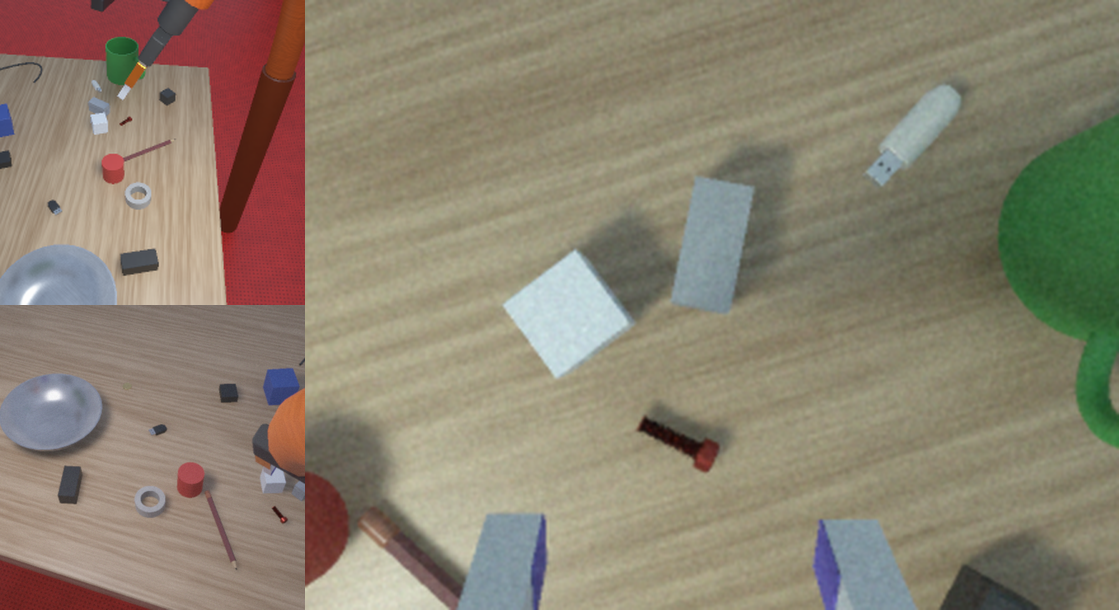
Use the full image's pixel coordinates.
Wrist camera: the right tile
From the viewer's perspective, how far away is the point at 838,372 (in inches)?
11.14

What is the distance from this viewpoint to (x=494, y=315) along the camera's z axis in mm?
277

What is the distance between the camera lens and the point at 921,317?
0.285 m

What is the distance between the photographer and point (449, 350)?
0.276 metres

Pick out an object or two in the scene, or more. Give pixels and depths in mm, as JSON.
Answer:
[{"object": "block", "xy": [713, 244], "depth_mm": 255}, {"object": "cube", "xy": [569, 315], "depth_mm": 246}, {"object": "plug", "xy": [913, 134], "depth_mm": 277}, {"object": "bolt", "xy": [682, 442], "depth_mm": 270}]
